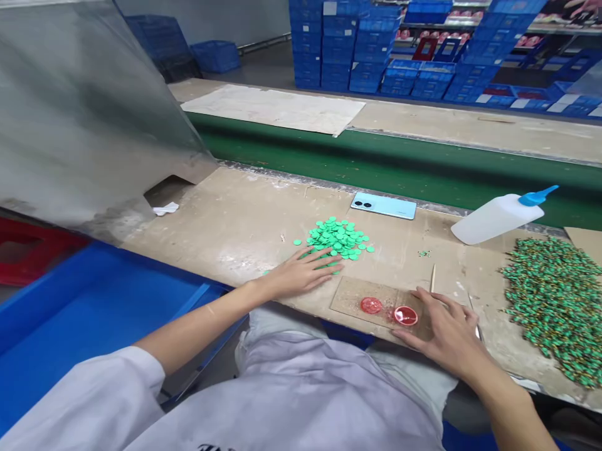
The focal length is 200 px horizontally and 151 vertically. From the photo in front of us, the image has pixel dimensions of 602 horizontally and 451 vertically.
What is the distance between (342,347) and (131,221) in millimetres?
645

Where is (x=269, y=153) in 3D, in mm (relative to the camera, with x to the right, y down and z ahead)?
(-105, -332, 696)

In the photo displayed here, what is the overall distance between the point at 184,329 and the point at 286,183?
1.595 ft

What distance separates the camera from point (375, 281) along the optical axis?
388 mm

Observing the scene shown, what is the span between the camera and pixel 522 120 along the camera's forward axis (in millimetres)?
773

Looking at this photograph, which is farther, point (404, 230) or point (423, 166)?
point (423, 166)

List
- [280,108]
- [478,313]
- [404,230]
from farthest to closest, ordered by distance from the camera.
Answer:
[280,108] → [404,230] → [478,313]

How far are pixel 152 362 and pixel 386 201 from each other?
579mm

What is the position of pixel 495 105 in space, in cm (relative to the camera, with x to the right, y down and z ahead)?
(227.7, -186.4, 210.9)

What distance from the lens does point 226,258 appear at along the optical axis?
461 mm

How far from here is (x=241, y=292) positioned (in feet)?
1.121

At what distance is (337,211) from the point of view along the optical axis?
510 millimetres

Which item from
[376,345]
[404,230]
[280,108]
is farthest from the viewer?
[280,108]

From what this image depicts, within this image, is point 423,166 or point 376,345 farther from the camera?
point 423,166

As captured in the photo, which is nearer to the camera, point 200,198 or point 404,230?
point 404,230

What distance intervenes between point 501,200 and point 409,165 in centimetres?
35.2

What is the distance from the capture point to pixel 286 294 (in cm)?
35.9

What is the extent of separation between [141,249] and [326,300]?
0.465 meters

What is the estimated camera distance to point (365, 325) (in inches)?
13.40

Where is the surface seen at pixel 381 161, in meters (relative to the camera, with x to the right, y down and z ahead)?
(0.270, -0.281, 0.632)

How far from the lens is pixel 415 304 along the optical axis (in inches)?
13.73

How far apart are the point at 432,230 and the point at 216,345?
0.974 metres

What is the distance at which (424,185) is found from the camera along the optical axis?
548 millimetres
